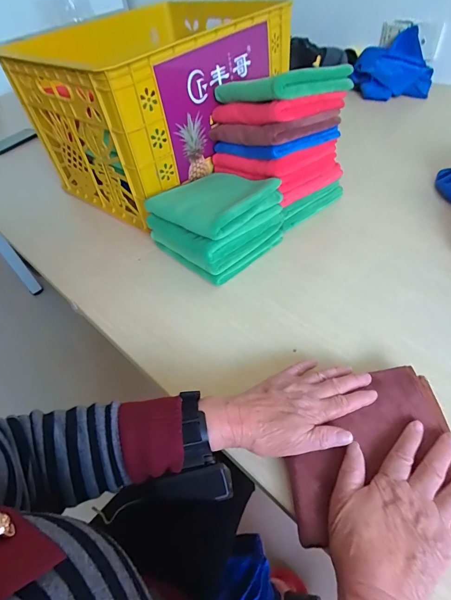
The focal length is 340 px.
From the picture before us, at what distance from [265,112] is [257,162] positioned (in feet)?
0.248

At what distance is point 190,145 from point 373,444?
56.4 centimetres

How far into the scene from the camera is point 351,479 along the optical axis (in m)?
0.309

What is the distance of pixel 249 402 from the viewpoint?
355 millimetres

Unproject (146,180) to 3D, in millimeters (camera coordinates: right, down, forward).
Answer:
(-140, -214, 611)

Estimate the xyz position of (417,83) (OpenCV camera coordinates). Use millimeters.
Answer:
(636, -717, 1128)

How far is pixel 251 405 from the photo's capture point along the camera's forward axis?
1.153 feet

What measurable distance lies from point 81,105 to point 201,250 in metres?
0.337

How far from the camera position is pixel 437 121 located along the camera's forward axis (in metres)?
1.081

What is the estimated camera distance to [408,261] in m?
0.550

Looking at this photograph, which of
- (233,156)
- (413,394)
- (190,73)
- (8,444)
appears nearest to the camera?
(8,444)

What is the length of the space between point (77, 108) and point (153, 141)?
0.500 ft

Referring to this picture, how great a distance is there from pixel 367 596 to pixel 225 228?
16.38 inches

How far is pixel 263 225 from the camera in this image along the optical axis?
55.3cm

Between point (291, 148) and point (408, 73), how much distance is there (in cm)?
92.2

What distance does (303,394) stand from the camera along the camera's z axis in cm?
36.4

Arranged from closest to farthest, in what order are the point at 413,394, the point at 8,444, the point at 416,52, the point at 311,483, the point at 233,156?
the point at 8,444 → the point at 311,483 → the point at 413,394 → the point at 233,156 → the point at 416,52

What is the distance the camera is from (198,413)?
334mm

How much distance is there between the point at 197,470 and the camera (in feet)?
1.069

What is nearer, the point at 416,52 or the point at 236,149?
the point at 236,149

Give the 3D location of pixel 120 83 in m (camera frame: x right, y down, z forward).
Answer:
(-0.154, -0.318, 0.504)

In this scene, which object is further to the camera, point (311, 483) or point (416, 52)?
point (416, 52)

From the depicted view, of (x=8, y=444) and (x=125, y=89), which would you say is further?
(x=125, y=89)
